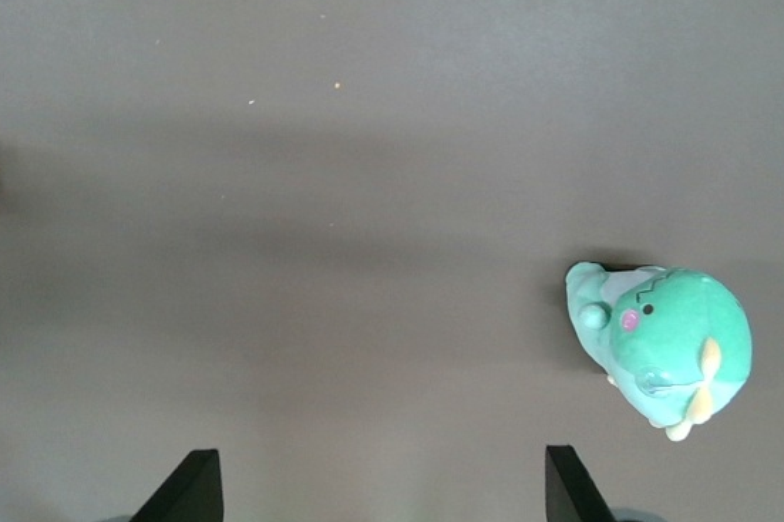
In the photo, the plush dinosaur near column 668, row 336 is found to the right of the gripper.
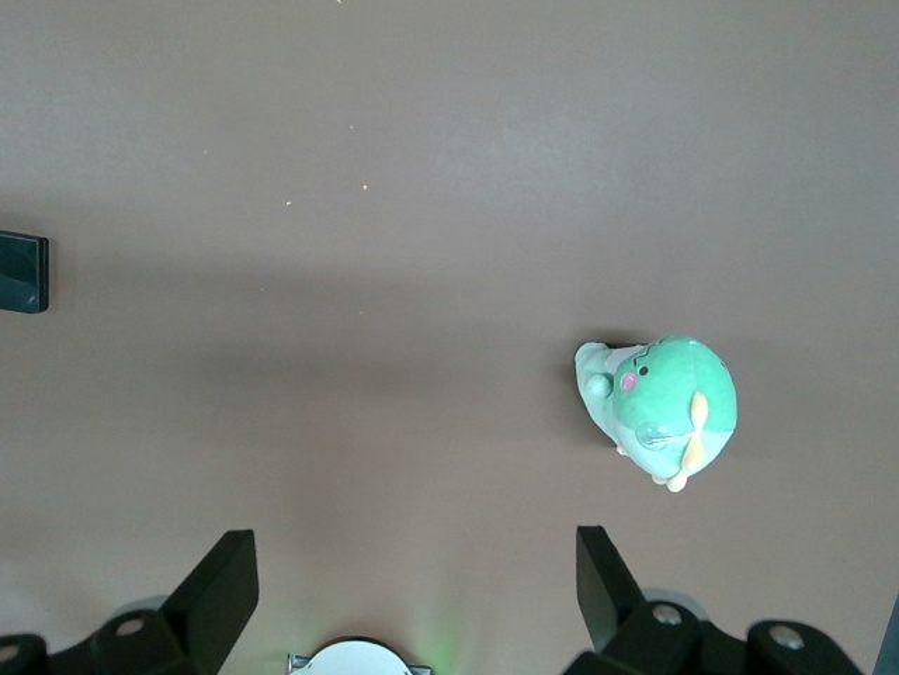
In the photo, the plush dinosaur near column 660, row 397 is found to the right of the gripper.
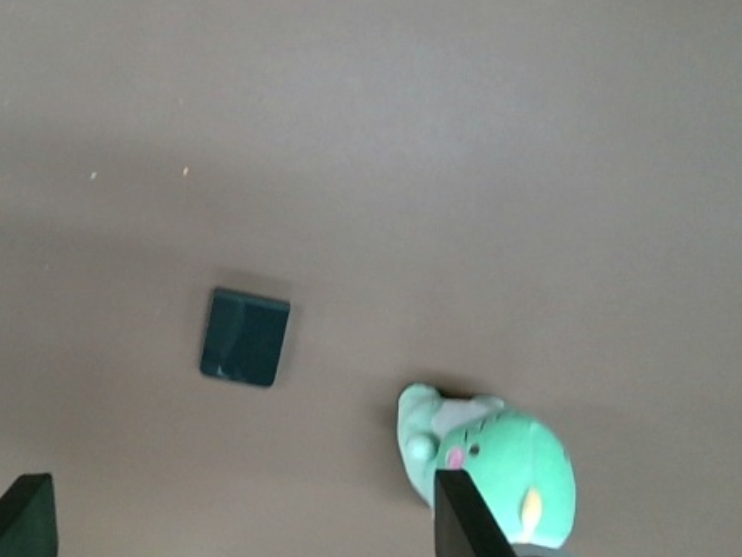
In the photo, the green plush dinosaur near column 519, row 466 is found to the right of the gripper.
